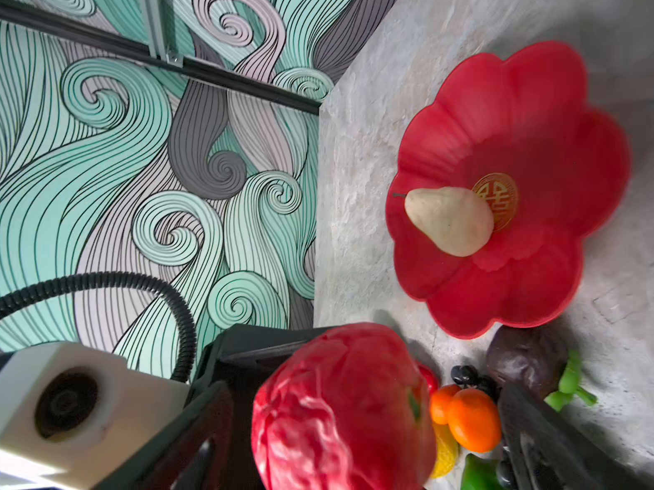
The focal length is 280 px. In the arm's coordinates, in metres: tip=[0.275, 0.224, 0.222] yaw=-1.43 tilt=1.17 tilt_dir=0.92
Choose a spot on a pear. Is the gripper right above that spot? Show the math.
Pear: at (451, 220)
Spot straight below the gripper: (362, 397)
Error right in the image ≈ -0.088 m (as if seen from straight overhead; perspective puts the point's pixel right of the landing spot)
Error up in the image ≈ 0.106 m
Image right, in the arm's axes = (cos(yaw), sin(yaw)) = (cos(-1.43), sin(-1.43)) = (0.140, -0.990)
Image up, in the arm's axes = (-sin(yaw), cos(yaw)) = (0.990, 0.140)
Move = error right × image right + error up × image up = -0.088 × (0.140, -0.990) + 0.106 × (0.990, 0.140) = (0.093, 0.102) m
New position = tip + move = (0.275, 0.224) + (0.093, 0.102) = (0.368, 0.326) m
Length of the move = √(0.093² + 0.102²) = 0.138 m
Lined up (within 0.02 m)? 0.138 ≥ 0.02, so no
